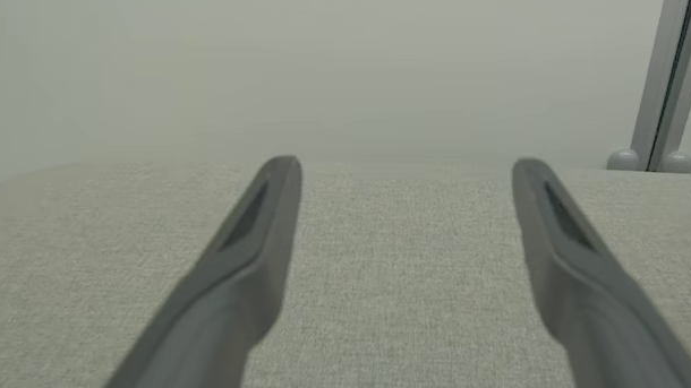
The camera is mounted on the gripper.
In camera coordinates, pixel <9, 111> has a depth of 81.7 cm.
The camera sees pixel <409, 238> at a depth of 34.5 cm.
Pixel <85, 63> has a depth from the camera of 75.4 cm.
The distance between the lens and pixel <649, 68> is 61.9 cm.
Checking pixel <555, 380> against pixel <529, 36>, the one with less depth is pixel <555, 380>.
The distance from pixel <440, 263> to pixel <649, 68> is 47.3 cm.
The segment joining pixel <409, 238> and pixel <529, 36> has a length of 39.5 cm.
